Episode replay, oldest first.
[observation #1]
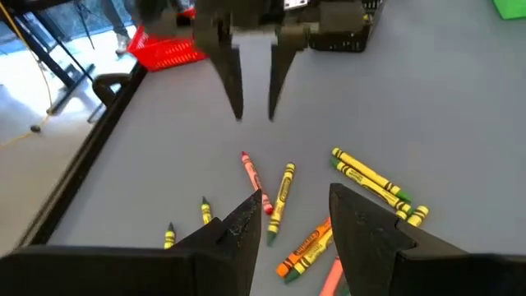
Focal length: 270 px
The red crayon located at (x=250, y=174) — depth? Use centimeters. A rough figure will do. 29
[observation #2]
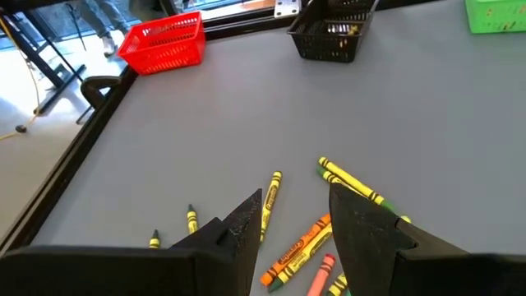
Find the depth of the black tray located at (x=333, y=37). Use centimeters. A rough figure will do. 38
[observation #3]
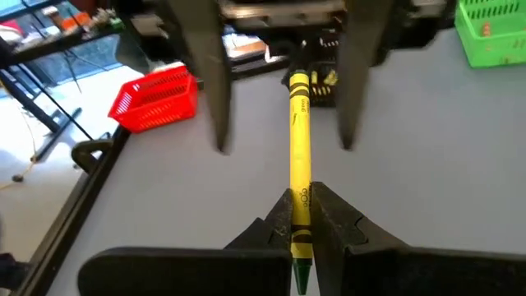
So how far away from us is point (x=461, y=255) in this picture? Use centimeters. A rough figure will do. 3
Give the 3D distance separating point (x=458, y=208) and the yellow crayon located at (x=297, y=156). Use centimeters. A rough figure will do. 23
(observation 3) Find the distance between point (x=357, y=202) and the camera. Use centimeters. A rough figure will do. 29
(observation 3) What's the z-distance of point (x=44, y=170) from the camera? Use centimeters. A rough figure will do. 207
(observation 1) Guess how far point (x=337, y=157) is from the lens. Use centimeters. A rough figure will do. 28
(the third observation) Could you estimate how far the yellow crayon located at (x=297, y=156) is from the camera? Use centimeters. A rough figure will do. 11
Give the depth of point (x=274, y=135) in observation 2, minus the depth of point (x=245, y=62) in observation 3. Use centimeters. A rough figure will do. -22
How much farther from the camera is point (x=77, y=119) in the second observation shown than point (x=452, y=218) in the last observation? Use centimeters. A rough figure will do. 181
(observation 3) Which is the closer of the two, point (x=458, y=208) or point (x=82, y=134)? point (x=458, y=208)
